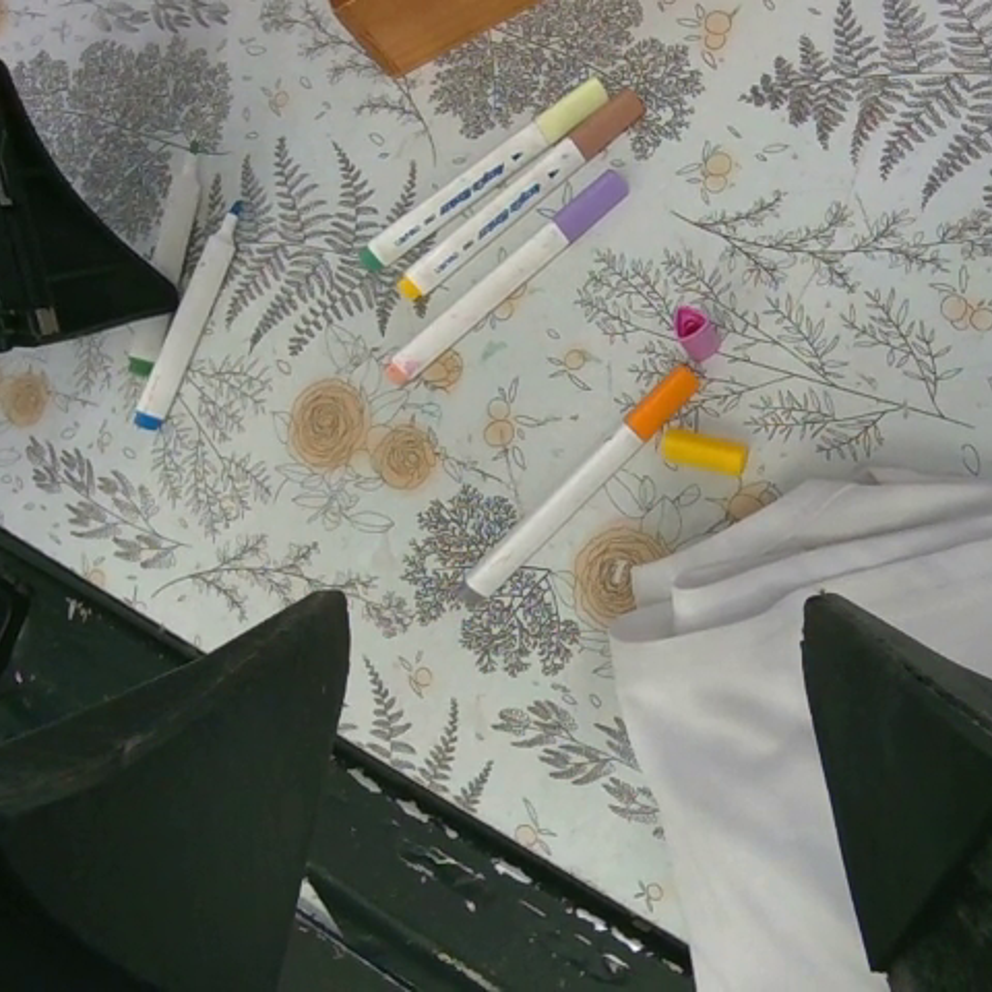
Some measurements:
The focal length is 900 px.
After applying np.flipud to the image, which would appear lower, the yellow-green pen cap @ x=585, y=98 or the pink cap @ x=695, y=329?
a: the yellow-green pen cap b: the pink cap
a
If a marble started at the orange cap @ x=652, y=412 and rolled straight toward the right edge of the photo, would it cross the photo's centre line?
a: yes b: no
b
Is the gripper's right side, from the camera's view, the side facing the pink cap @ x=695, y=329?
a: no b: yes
b
